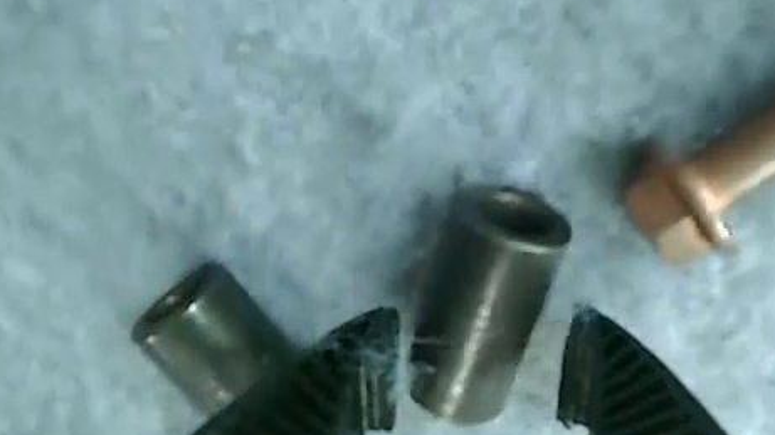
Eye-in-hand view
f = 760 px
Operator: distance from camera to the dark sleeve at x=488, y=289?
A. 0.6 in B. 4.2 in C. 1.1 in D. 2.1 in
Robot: B
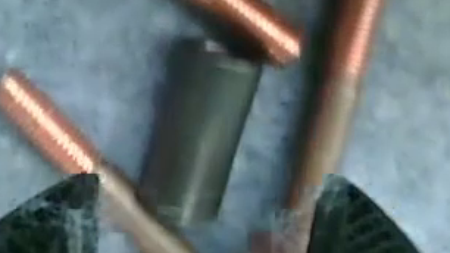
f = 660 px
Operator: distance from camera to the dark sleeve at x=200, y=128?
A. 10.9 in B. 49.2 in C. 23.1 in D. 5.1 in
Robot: D
